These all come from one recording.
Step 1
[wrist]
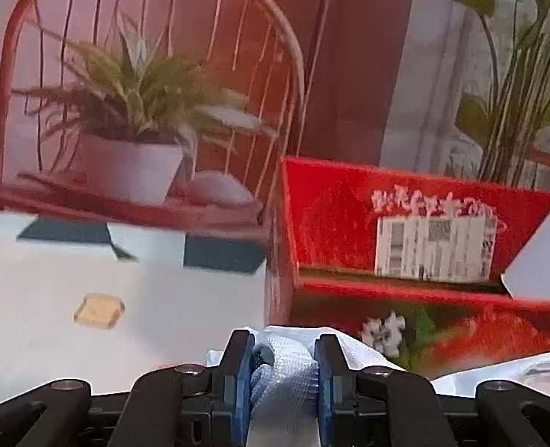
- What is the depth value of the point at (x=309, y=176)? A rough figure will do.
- 51 cm
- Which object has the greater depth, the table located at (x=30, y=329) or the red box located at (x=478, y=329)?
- The table
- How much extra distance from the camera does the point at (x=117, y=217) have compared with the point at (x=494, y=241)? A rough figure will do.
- 20 cm
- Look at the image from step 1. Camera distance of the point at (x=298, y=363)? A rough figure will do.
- 13 cm
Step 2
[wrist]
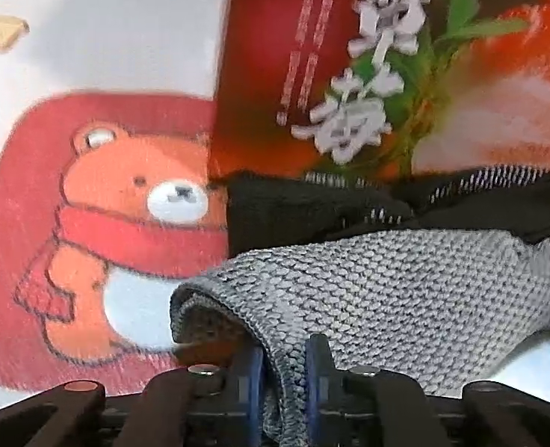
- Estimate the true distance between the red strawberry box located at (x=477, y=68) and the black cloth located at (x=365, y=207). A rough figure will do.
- 7 cm
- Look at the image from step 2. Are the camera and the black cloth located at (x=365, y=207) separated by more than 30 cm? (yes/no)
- No
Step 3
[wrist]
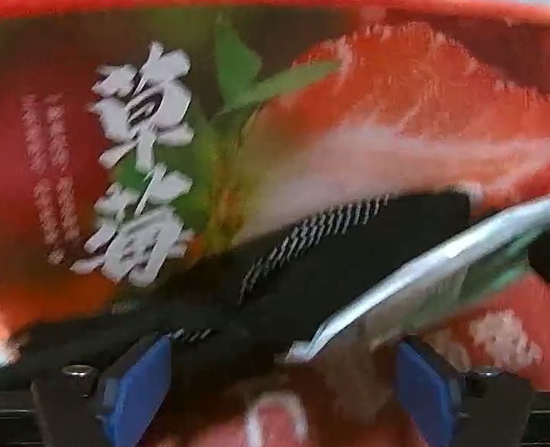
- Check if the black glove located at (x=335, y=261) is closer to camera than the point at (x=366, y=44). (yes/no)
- No
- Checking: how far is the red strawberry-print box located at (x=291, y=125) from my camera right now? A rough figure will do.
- 16 cm
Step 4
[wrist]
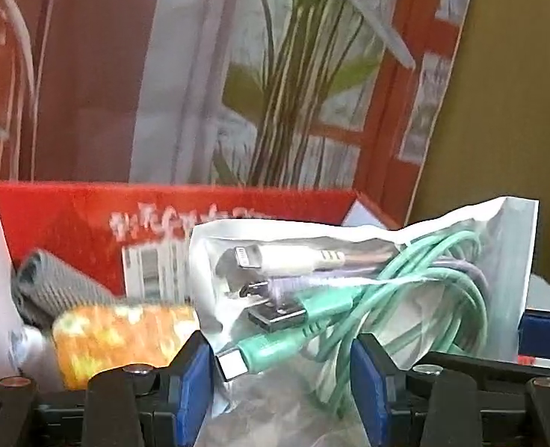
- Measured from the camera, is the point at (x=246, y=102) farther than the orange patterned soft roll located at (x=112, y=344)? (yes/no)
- Yes
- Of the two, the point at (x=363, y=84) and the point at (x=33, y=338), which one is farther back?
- The point at (x=363, y=84)
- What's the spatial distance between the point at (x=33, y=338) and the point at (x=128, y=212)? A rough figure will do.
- 12 cm
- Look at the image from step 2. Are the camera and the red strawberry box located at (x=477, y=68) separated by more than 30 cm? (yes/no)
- No
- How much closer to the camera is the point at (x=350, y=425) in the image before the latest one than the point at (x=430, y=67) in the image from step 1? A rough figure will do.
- 48 cm
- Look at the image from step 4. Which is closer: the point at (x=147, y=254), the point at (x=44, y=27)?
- The point at (x=147, y=254)
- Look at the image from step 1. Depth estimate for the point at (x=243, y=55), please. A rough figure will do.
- 65 cm
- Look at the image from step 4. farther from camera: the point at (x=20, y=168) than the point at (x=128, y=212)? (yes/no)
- Yes
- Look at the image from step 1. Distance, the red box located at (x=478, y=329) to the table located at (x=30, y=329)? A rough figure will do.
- 35 cm
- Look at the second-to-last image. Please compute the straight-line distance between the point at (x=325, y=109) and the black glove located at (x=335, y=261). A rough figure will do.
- 5 cm
